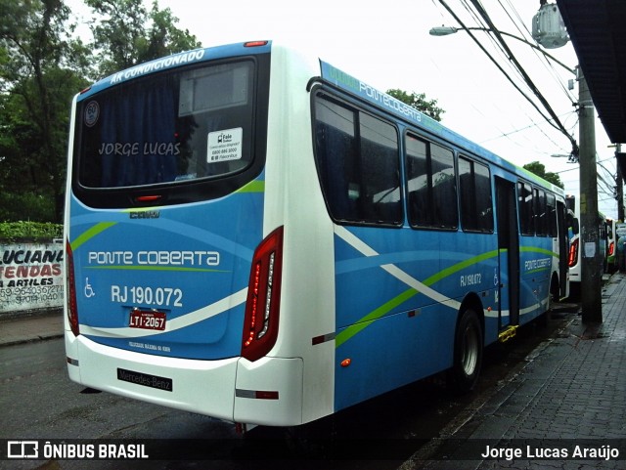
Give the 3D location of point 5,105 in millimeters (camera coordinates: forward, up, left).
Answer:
(21953, 5342, 12631)

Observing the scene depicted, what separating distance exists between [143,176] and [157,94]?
626 mm

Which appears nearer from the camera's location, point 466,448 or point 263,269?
point 263,269

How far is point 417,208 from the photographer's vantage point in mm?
4941

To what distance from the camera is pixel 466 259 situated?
236 inches

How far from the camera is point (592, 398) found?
18.5 ft

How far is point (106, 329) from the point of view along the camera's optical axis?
4051 millimetres

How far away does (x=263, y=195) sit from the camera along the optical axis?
133 inches

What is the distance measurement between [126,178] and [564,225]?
10.7 m

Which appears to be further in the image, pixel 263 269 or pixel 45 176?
pixel 45 176

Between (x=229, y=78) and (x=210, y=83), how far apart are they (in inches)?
7.0

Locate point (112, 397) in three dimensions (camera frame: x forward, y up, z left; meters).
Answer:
(6.03, -1.83, 2.26)

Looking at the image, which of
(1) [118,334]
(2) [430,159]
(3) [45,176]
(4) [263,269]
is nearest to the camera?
(4) [263,269]

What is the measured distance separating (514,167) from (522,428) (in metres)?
4.79

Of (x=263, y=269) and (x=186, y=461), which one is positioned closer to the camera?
(x=263, y=269)

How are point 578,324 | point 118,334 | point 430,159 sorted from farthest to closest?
1. point 578,324
2. point 430,159
3. point 118,334

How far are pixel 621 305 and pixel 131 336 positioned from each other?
1416 cm

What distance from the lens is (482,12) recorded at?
24.5 ft

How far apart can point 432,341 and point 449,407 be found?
1.00 m

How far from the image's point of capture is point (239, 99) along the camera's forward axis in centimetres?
360

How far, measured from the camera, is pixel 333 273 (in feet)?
11.8

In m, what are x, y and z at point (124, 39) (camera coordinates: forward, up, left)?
(20.86, 7.63, 7.35)

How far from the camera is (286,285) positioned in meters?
3.28
